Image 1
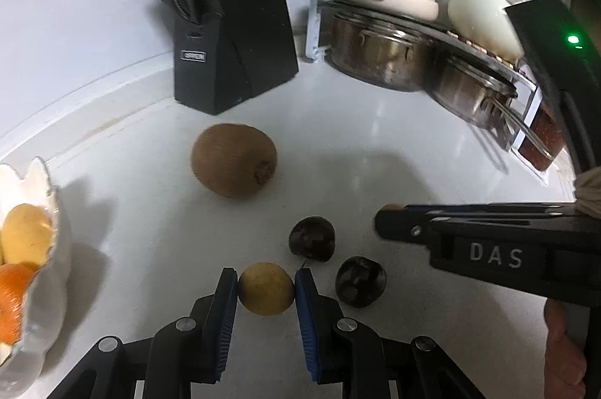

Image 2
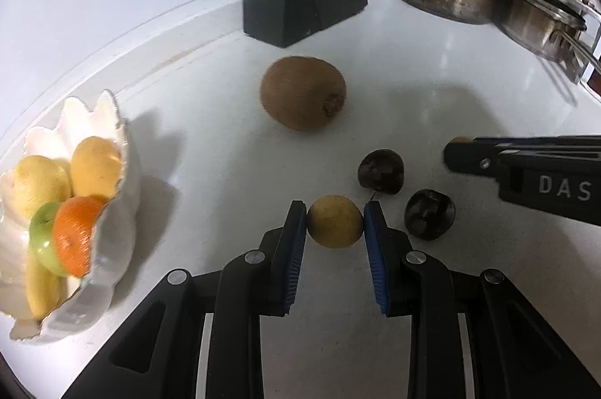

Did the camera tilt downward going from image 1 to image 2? Yes.
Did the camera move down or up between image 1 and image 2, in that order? Down.
